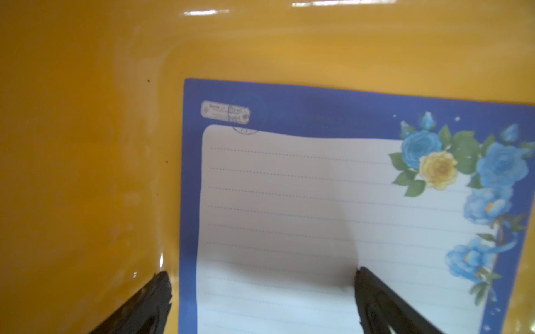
1. How far would the fingers have to move in a straight line to touch the paper located at (307,213)? Tell me briefly.
About 0.038 m from the paper located at (307,213).
